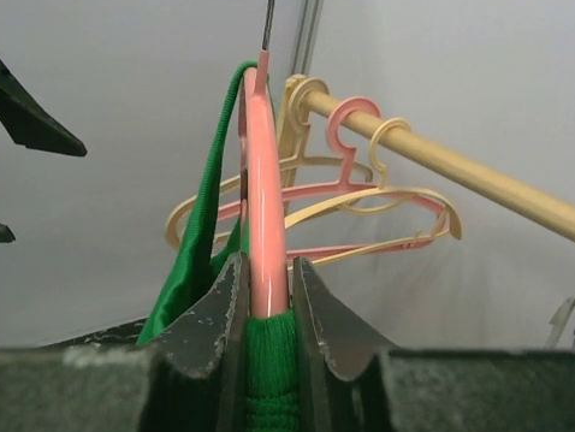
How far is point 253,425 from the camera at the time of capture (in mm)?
101

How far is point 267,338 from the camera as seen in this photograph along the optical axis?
0.11m

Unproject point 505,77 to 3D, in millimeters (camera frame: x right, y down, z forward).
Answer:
(320, -203, 686)

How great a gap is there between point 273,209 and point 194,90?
80.5cm

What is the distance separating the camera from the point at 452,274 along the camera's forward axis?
810 mm

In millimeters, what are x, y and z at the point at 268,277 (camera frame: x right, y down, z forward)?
(-5, 17, 134)

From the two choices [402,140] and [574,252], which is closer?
[402,140]

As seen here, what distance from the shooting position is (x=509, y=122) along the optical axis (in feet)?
2.28

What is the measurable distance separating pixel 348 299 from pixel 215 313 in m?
0.95

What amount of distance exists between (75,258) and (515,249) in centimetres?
79.0

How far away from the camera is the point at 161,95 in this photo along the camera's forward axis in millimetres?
869

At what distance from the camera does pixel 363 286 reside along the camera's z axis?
0.98 m

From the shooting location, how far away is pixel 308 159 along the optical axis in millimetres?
694

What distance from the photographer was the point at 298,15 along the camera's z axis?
0.96 metres

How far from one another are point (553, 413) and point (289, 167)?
65.9 cm

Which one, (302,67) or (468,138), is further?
(302,67)
